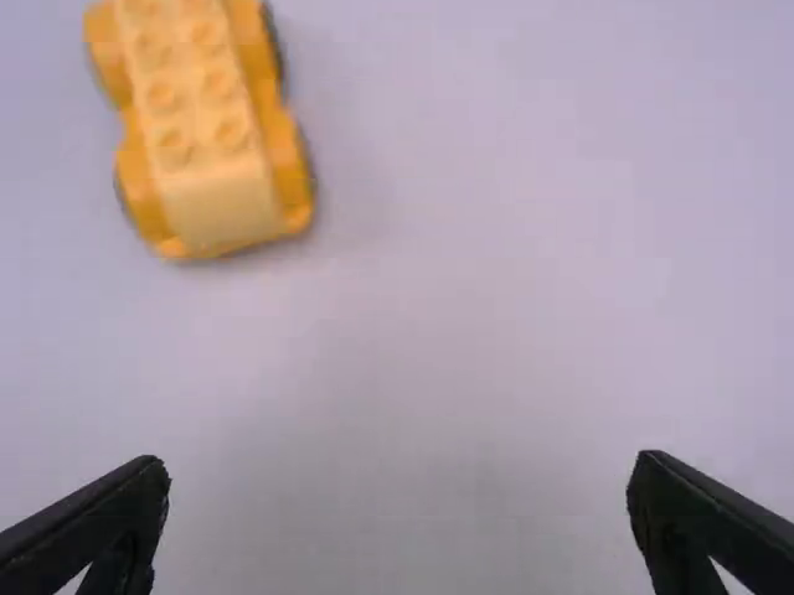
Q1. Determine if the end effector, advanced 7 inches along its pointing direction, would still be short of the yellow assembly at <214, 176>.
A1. no

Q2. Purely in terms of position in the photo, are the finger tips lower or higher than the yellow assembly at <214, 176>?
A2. The finger tips are lower in the photo.

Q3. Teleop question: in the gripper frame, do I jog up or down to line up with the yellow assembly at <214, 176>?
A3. Shift up.

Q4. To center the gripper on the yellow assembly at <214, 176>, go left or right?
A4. Hmm, left.

